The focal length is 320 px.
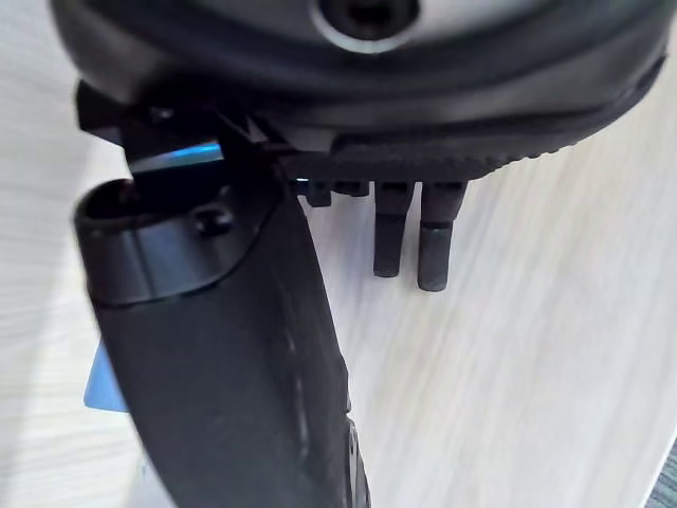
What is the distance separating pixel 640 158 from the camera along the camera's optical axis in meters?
0.126

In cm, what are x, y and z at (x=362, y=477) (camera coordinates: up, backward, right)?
(-7.2, -10.5, 0.6)

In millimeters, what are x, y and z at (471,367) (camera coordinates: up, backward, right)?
(-53, -156, 63)

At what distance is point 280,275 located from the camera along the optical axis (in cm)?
6.1

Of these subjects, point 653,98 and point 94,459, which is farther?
point 94,459

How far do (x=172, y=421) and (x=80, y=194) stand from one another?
11.45 inches

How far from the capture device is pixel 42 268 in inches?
10.21

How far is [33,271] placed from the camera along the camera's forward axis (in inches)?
10.08

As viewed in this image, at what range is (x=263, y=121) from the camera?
5.5cm

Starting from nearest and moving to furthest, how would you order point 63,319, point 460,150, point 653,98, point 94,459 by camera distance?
point 460,150, point 653,98, point 63,319, point 94,459

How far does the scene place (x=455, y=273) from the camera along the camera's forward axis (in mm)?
160

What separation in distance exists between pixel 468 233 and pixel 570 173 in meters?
0.049

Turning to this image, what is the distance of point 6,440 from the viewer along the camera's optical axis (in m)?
0.274

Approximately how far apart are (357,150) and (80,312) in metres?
0.332

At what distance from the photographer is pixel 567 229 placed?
0.138 m

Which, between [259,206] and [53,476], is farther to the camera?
[53,476]

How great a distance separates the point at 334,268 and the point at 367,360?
0.181 ft

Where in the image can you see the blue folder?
[107, 385]
